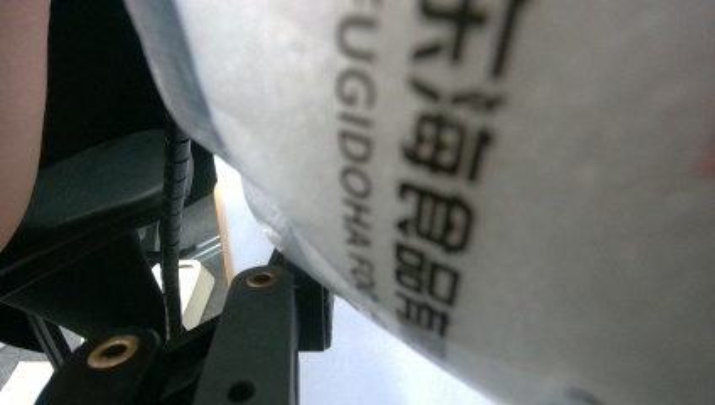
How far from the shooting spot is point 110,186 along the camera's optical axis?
0.719 feet

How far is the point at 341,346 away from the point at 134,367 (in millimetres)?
152

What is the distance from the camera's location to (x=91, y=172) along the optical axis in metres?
0.233

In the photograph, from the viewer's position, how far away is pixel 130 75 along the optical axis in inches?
10.18

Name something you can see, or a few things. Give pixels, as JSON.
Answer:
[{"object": "pouch", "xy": [506, 184]}]

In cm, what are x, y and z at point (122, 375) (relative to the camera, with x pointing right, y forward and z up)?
(-4.0, 6.3, -3.0)

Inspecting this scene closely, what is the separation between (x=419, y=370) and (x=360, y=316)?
1.76 inches

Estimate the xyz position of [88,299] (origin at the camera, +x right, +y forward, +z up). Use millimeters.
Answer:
(-189, 256, -68)

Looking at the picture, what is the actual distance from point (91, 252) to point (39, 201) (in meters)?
0.043

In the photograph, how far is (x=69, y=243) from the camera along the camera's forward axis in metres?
0.208

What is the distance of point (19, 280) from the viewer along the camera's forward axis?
0.209m

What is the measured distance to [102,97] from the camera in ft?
0.840

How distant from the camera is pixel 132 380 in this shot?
6.2 centimetres

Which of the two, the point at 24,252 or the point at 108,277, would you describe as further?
the point at 108,277

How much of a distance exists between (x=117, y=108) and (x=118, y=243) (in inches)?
3.84

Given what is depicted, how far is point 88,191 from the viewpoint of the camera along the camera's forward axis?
21.9cm

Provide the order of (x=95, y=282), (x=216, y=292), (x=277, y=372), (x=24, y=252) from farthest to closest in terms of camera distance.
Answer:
(x=216, y=292) → (x=95, y=282) → (x=24, y=252) → (x=277, y=372)

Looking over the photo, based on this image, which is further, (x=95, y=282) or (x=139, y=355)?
(x=95, y=282)
